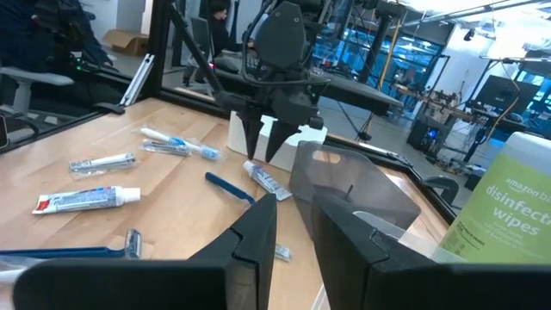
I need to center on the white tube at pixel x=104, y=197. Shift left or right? Pretty sure it's left.
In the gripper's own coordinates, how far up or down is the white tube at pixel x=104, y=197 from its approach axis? Move the gripper 102 mm down.
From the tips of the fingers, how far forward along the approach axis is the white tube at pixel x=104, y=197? About 189 mm, forward only.
